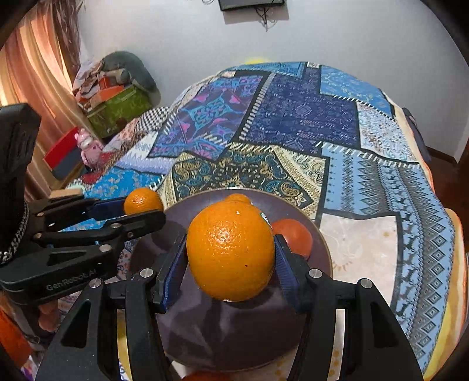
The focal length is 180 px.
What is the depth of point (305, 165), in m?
0.24
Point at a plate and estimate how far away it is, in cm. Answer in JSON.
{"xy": [205, 331], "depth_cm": 11.8}
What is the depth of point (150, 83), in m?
1.19
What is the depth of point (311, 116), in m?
0.29
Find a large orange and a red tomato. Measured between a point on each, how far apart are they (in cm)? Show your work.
Large orange: at (231, 251), depth ≈ 8.7 cm
Red tomato: at (295, 236), depth ≈ 13.5 cm
Difference in the image plane ≈ 5.2 cm
Depth difference = 13.5 - 8.7 = 4.8 cm
Distance = √(difference in the image plane² + depth difference²) = √(5.2² + 4.8²) = 7.1 cm
